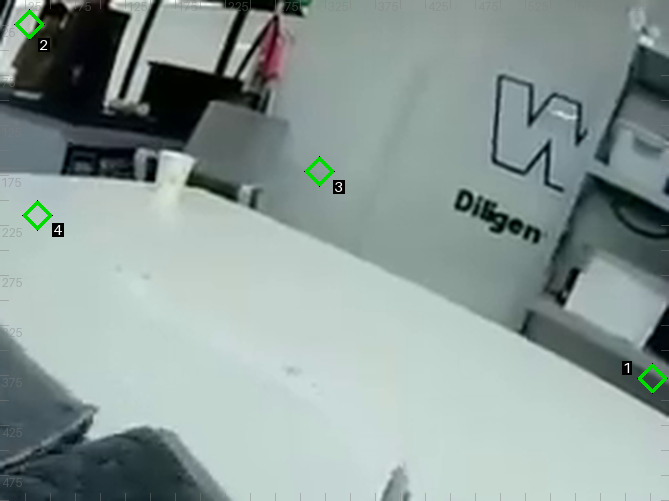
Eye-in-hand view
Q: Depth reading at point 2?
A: 5.13 m
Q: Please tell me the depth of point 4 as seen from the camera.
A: 0.65 m
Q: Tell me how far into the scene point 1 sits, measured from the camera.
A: 2.05 m
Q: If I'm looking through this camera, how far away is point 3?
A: 2.87 m
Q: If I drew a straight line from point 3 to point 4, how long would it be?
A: 2.27 m
